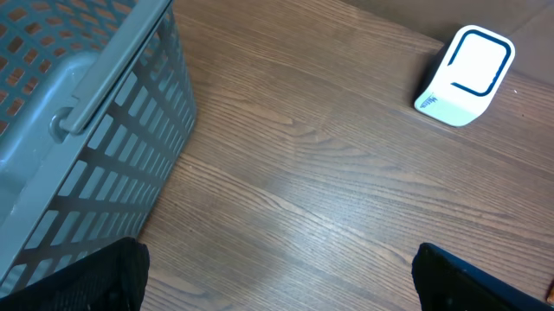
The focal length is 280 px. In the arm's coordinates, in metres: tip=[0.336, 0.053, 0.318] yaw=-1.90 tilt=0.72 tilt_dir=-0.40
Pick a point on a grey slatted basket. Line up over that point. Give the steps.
Grey slatted basket: at (99, 107)
Spot straight below the gripper: (261, 237)
Gap right in the picture ≈ -0.100 m
Gap up in the picture ≈ 0.076 m
Picture right, in the arm's axes = (cos(yaw), sin(yaw)) = (cos(-1.90), sin(-1.90)) = (-0.323, -0.946)
Picture up, in the arm's axes = (-sin(yaw), cos(yaw)) = (0.946, -0.323)
Move = gap right × picture right + gap up × picture up = -0.100 × (-0.323, -0.946) + 0.076 × (0.946, -0.323) = (0.104, 0.070) m
Target = tip + move = (0.336, 0.053) + (0.104, 0.070) = (0.440, 0.123) m
Distance to move = √(0.104² + 0.070²) = 0.125 m
Lined up to begin with (within 0.02 m)? 0.125 ≥ 0.02, so no
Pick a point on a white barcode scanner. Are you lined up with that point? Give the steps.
White barcode scanner: at (456, 96)
Spot straight below the gripper: (261, 237)
Gap right in the picture ≈ 0.279 m
Gap up in the picture ≈ 0.204 m
Picture right, in the arm's axes = (cos(yaw), sin(yaw)) = (cos(-1.90), sin(-1.90)) = (-0.323, -0.946)
Picture up, in the arm's axes = (-sin(yaw), cos(yaw)) = (0.946, -0.323)
Move = gap right × picture right + gap up × picture up = 0.279 × (-0.323, -0.946) + 0.204 × (0.946, -0.323) = (0.103, -0.330) m
Target = tip + move = (0.336, 0.053) + (0.103, -0.330) = (0.439, -0.277) m
Distance to move = √(0.103² + (-0.330)²) = 0.346 m
Lined up (within 0.02 m)? 0.346 ≥ 0.02, so no
